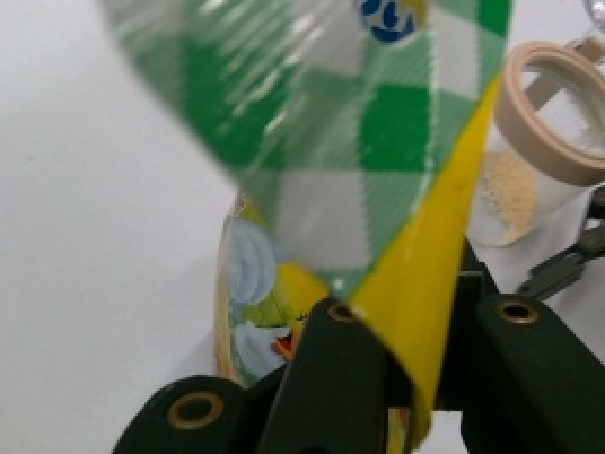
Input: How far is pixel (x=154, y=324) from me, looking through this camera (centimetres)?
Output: 22.6 cm
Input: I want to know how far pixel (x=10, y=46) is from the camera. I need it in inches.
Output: 10.8 in
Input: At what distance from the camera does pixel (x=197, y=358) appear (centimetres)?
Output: 22.4 cm
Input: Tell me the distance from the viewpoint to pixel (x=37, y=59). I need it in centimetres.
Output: 27.4 cm
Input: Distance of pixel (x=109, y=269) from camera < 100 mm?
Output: no
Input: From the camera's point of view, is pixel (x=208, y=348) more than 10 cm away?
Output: yes
